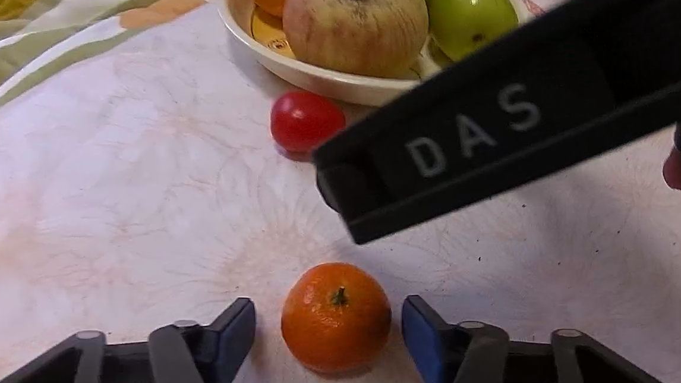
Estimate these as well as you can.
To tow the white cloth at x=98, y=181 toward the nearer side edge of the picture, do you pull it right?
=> no
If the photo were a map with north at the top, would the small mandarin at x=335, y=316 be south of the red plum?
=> yes
